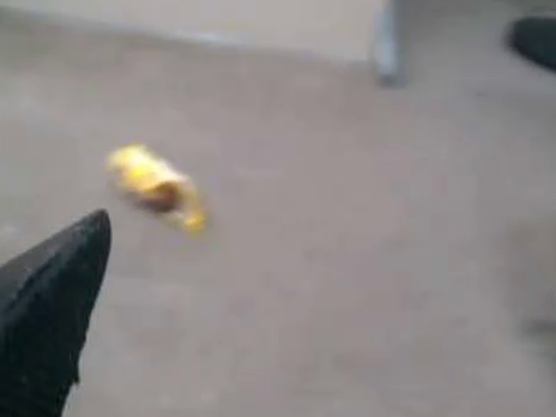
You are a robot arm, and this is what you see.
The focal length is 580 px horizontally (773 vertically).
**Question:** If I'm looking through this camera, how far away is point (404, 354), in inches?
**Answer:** 30.1 inches

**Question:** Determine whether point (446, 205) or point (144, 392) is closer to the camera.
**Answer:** Point (144, 392)

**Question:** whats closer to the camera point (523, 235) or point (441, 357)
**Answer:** Point (441, 357)

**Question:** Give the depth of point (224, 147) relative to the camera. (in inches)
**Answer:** 45.5 inches

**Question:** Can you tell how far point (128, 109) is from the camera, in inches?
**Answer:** 49.5 inches

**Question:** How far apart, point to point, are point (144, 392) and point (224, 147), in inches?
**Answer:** 21.2 inches

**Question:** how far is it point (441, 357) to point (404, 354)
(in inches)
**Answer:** 2.0 inches

